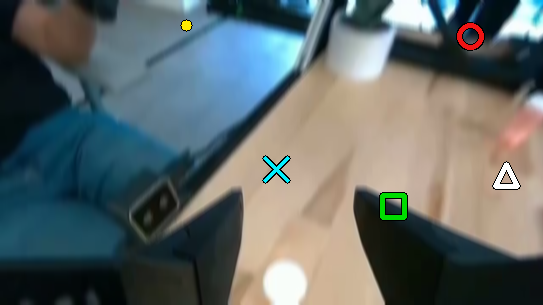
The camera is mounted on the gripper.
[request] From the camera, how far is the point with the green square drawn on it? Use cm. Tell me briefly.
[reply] Estimated at 8.7 centimeters.
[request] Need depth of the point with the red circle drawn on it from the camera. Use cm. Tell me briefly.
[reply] It's roughly 51.9 centimeters from the lens.
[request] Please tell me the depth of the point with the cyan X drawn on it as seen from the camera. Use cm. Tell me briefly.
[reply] 30.4 centimeters or so.
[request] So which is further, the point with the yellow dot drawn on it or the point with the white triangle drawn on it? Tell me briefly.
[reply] The point with the yellow dot drawn on it.
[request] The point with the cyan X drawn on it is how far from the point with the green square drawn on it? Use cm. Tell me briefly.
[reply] Around 22.0 centimeters, point to point.
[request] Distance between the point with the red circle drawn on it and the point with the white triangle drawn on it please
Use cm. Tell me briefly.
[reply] Around 34.4 centimeters.
